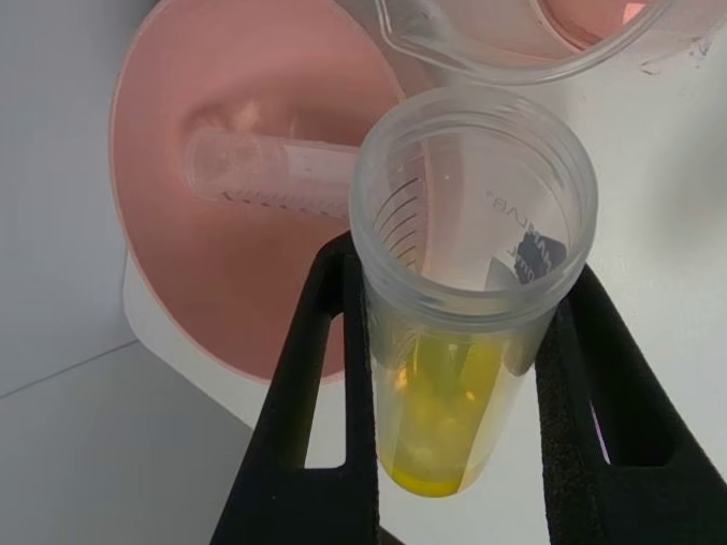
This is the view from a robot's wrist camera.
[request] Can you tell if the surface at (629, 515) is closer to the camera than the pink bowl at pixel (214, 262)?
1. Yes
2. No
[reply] 1
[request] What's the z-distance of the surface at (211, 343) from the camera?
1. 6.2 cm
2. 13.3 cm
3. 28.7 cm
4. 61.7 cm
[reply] 3
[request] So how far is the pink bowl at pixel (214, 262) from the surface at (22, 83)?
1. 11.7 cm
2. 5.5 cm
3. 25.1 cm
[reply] 1
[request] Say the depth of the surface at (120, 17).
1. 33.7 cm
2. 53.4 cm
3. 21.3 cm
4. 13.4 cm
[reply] 1
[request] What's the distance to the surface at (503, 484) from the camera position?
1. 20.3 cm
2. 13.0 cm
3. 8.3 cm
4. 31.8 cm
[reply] 4
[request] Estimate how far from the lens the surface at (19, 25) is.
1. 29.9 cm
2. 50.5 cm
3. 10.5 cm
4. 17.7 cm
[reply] 1
